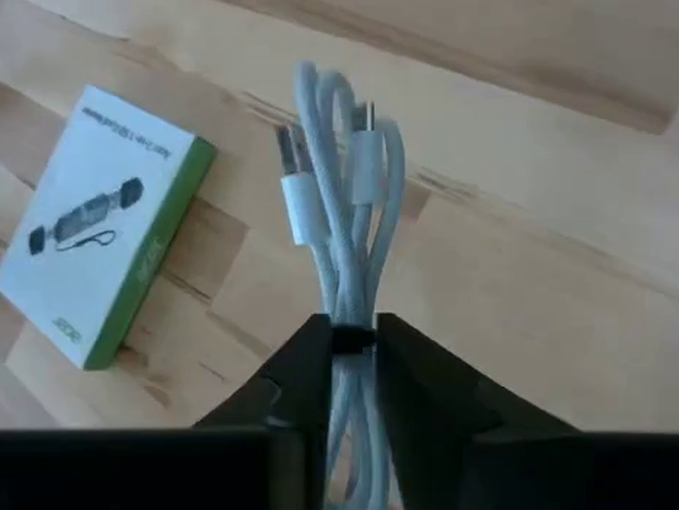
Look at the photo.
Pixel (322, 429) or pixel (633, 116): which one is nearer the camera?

Pixel (322, 429).

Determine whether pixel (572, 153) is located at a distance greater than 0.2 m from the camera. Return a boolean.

False

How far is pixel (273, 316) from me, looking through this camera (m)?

Around 0.189 m.

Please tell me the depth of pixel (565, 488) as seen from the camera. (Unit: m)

Around 0.041 m.

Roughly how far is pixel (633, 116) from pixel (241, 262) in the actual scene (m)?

Around 0.149 m.

